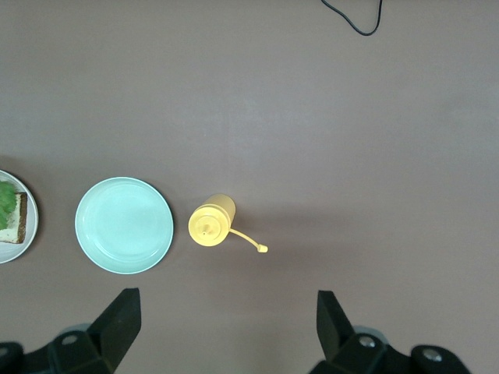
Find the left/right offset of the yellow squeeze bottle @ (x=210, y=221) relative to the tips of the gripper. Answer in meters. left by 0.047 meters
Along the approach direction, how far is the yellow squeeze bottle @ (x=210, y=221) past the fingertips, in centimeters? 28.5 centimeters
